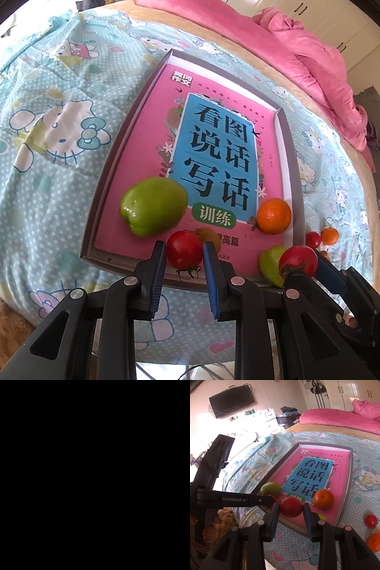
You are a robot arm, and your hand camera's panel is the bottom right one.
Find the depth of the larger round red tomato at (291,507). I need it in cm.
It's roughly 10.7 cm from the lens.
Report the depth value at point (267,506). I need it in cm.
Maybe 20.5 cm.
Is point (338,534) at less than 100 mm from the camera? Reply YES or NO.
YES
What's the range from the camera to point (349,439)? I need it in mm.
Around 346 mm.
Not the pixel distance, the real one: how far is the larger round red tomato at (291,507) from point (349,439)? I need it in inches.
Roughly 18.1 in in a straight line.
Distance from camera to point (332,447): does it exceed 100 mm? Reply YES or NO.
YES
